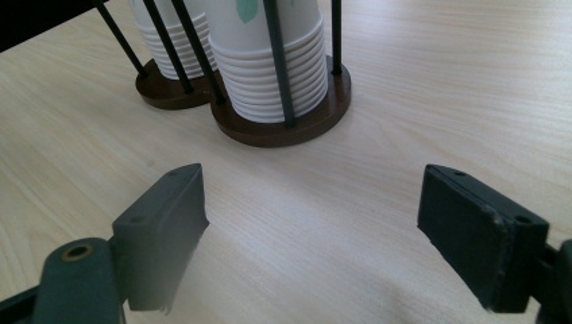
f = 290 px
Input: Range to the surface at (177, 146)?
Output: approximately 21.5 centimeters
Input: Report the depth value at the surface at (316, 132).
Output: approximately 19.4 centimeters
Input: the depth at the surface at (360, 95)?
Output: approximately 21.8 centimeters
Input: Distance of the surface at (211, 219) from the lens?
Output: approximately 16.8 centimeters
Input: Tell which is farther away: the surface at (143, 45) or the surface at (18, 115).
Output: the surface at (143, 45)
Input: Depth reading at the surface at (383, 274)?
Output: approximately 13.3 centimeters
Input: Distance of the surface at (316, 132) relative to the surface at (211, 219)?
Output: approximately 8.5 centimeters
